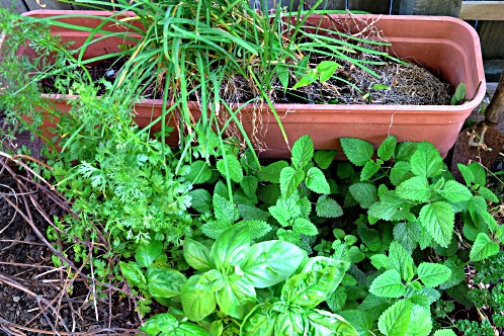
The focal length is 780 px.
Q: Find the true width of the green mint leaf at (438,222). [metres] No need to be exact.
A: 0.04 meters.
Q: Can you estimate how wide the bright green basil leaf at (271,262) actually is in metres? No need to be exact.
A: 0.05 meters.
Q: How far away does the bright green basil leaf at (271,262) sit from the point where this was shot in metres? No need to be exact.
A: 0.83 meters.
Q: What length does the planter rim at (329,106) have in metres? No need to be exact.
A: 0.55 meters.
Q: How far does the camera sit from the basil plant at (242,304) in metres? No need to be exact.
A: 0.83 meters.
